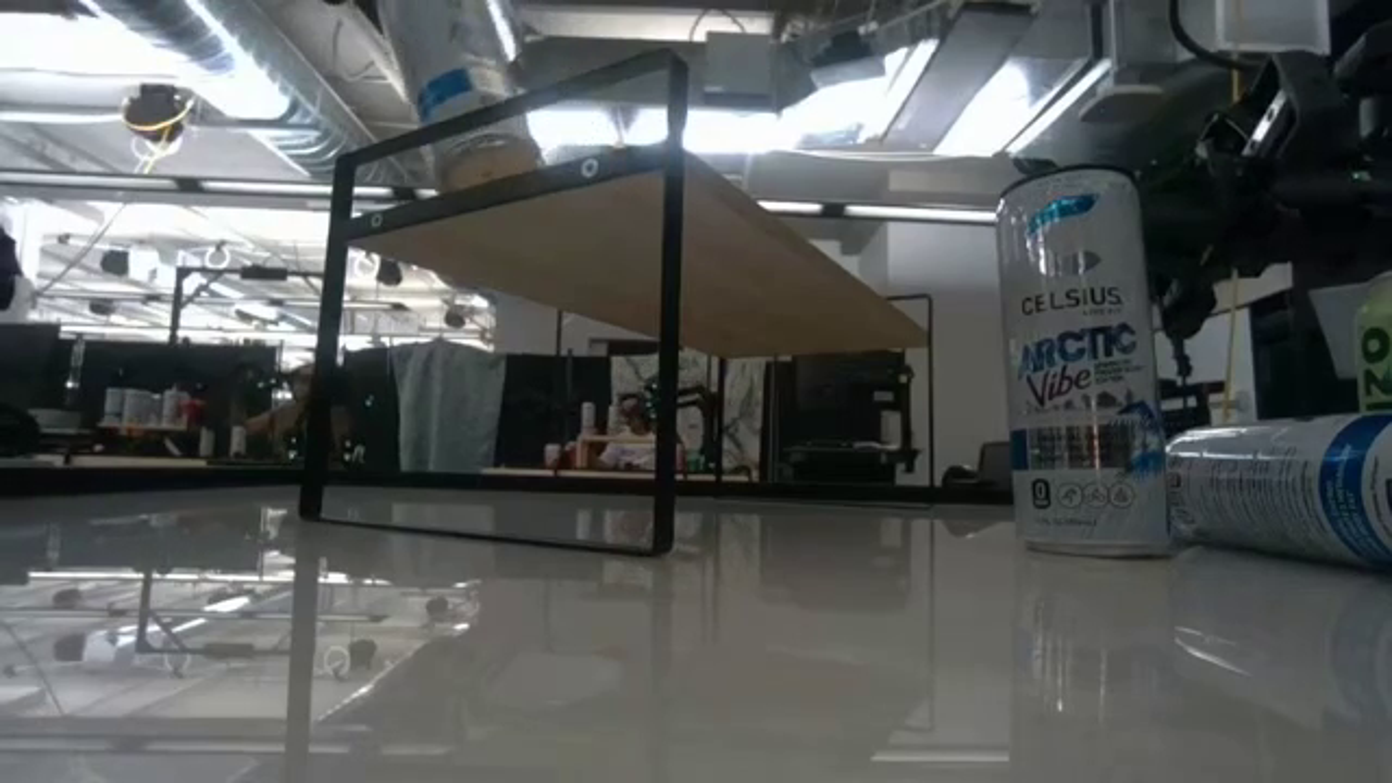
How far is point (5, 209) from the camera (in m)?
0.41
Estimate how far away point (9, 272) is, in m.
0.41
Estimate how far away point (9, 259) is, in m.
0.41
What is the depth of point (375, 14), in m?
0.42
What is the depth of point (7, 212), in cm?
40.9
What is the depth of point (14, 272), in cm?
41.0
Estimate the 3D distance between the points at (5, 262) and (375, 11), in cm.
25.6
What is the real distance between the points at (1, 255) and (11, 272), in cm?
1.0
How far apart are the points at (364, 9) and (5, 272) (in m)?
0.25
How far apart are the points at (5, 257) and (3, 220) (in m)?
0.02
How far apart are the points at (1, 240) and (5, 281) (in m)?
0.02
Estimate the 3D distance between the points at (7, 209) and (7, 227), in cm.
1.0
